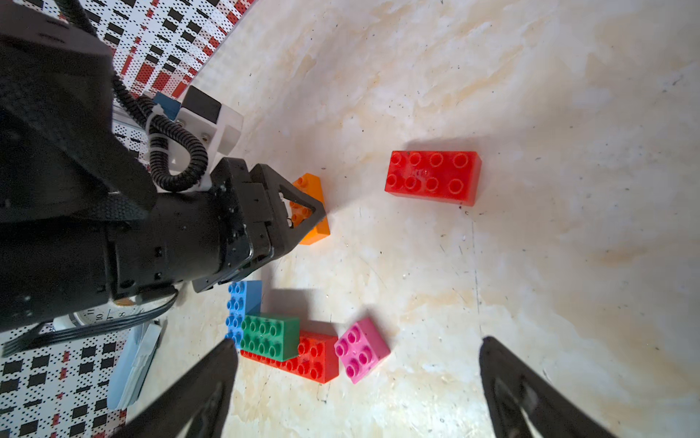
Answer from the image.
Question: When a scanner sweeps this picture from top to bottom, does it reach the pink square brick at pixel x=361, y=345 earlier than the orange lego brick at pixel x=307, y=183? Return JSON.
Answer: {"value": "no"}

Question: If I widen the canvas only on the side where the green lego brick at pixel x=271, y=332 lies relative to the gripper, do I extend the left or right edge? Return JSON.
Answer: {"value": "left"}

